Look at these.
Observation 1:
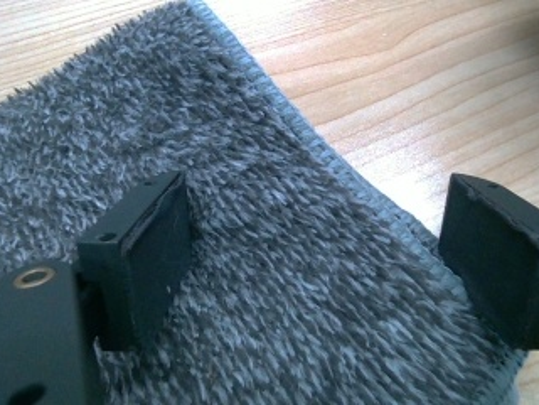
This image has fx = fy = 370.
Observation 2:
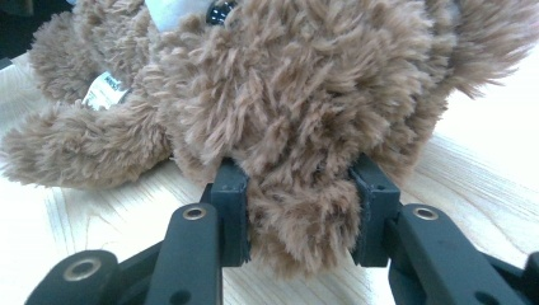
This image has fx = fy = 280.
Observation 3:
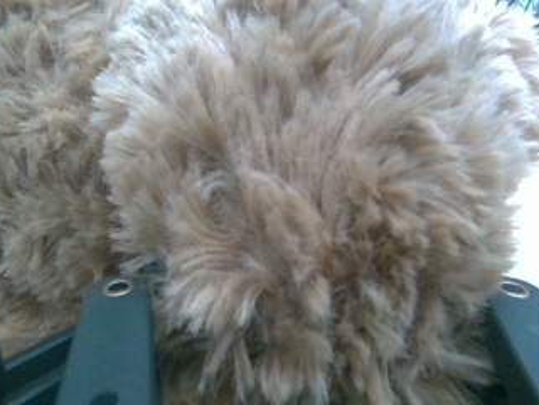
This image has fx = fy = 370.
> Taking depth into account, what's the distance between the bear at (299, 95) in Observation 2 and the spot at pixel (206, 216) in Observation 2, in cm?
4.0
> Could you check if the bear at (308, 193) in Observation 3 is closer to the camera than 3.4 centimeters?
No.
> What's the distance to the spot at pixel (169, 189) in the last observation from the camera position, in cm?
7.3
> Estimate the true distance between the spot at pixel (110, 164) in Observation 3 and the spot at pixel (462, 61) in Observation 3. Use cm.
7.4
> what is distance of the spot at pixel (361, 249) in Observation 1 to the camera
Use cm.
9.2
